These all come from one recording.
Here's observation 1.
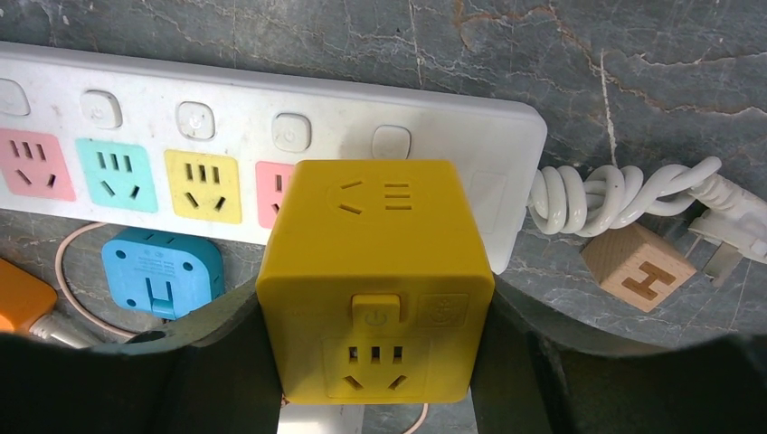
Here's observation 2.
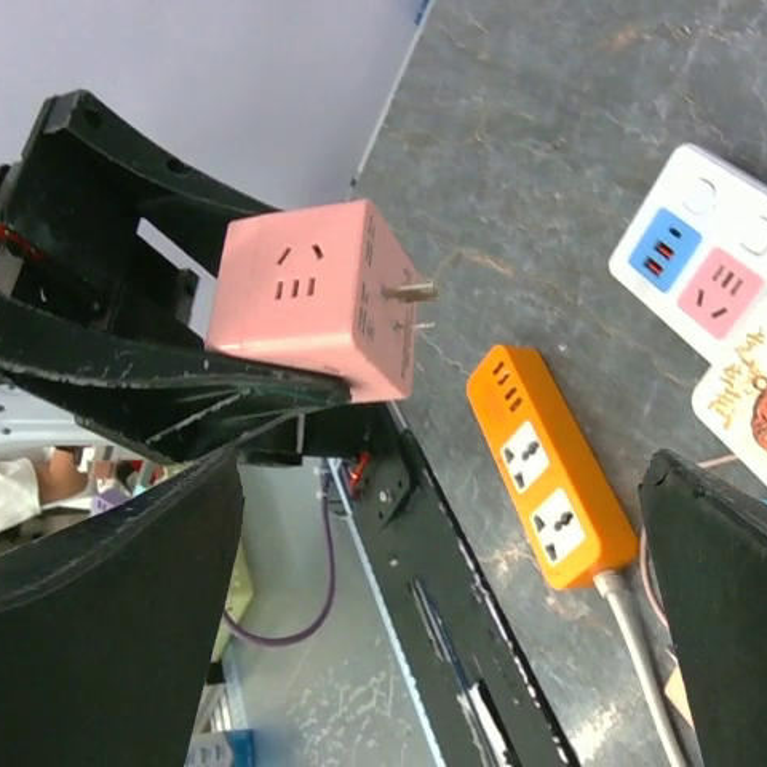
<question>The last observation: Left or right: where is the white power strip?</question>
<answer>right</answer>
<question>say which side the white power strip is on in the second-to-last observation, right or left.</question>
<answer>left</answer>
